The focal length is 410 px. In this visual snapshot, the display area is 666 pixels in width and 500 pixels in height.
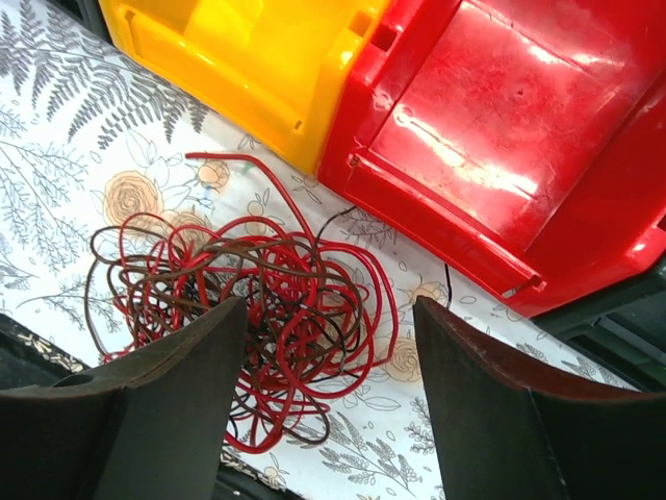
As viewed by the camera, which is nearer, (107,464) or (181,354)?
(107,464)

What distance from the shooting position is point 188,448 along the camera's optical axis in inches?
3.57

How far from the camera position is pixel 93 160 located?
24.7 cm

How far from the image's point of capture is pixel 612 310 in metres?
0.155

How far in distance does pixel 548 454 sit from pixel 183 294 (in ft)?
0.637

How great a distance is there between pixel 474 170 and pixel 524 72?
52 millimetres

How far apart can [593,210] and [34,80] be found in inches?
12.35

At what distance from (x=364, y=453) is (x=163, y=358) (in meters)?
0.194

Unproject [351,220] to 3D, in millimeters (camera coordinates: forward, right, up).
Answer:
(227, 10, 19)

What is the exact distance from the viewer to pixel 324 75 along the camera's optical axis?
14.7 centimetres

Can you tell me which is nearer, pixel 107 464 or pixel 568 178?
pixel 107 464

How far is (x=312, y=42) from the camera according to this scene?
0.700 feet

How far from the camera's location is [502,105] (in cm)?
20.3

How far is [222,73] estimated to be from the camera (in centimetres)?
18.0

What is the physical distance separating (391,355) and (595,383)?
6.46 inches

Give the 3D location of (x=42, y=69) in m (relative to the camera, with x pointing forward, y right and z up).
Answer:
(0.244, -0.176, 0.112)

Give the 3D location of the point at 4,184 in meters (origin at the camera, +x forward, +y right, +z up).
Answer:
(0.260, -0.211, 0.045)

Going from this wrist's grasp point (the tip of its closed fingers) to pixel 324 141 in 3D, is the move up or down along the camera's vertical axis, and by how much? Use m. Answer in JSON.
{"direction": "up", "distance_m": 0.067}

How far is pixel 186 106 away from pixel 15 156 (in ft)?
0.399

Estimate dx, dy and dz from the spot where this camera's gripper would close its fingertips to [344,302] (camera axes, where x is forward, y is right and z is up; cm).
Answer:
(8.0, 0.8, -0.8)

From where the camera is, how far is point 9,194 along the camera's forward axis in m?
0.260

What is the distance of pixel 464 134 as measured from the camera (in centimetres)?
20.8

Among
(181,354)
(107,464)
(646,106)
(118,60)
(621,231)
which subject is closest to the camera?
(107,464)

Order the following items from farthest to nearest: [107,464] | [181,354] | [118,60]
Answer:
[118,60], [181,354], [107,464]

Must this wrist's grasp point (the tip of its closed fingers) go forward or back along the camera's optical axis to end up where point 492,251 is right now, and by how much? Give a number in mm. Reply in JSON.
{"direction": "forward", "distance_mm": 24}

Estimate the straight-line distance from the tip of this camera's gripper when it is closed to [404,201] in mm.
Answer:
61

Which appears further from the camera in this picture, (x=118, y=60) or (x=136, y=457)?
(x=118, y=60)
